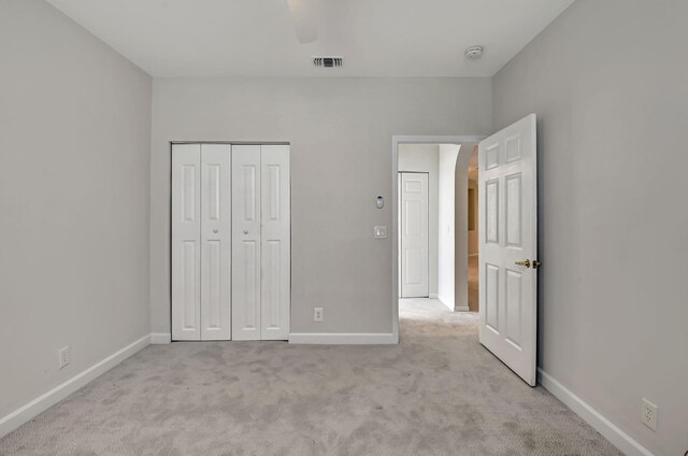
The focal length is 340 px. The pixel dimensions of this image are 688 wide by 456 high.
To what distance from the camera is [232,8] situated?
7.23ft

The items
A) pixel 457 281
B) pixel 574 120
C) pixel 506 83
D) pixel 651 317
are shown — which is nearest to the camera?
pixel 651 317

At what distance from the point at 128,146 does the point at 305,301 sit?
2077 mm

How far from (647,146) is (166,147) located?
11.7ft

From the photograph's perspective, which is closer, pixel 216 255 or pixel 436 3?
pixel 436 3

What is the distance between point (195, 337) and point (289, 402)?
1549 millimetres

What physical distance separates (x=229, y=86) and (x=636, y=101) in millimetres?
3077

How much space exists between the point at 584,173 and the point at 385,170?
5.33ft

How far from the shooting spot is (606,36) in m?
1.89

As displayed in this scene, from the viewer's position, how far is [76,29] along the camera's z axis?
2.38 metres

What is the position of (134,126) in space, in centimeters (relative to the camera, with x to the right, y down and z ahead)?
(-185, -90, 303)

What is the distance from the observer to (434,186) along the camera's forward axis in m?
5.20

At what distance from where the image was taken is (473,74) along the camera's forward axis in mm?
3213

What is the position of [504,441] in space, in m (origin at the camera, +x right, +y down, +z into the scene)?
(0.86, 1.14, 1.83)

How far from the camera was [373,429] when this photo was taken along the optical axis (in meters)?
1.93

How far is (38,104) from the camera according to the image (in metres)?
2.09

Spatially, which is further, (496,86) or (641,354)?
(496,86)

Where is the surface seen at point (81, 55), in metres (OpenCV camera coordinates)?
(-1.86, -1.22, 2.42)

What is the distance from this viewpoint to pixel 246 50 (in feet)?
8.99

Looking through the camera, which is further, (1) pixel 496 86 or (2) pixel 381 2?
(1) pixel 496 86

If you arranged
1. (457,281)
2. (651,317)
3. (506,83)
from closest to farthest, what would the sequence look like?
(651,317) < (506,83) < (457,281)

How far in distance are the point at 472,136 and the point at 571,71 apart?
1129mm

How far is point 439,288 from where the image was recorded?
5.15 m
